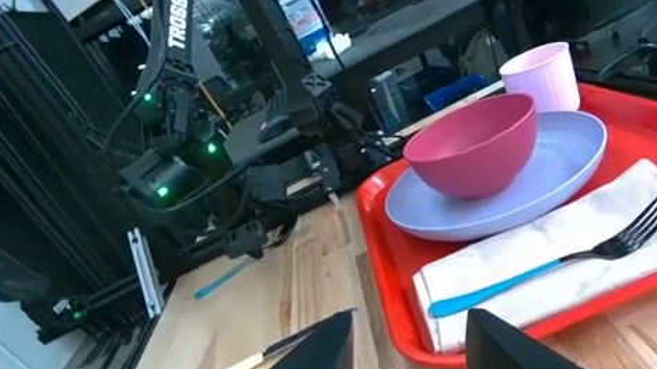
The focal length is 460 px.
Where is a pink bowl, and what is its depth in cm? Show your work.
Pixel: (465, 153)
Endpoints: (420, 175), (536, 126)
Size in the image = √((536 - 420)² + (175 - 126)²) = 126 px
Real size ≈ 12.4 cm
Depth = focal length · real size / size in the image = 460 · 12.4 / 126 = 45.3 cm
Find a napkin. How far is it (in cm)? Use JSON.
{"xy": [587, 220], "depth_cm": 39.4}
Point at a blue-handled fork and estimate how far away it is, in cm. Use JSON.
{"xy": [631, 237], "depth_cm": 35.3}
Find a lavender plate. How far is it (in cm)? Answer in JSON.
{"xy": [437, 216], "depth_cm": 51.8}
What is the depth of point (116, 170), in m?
0.685
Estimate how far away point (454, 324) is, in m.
0.361
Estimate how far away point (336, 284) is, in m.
0.525
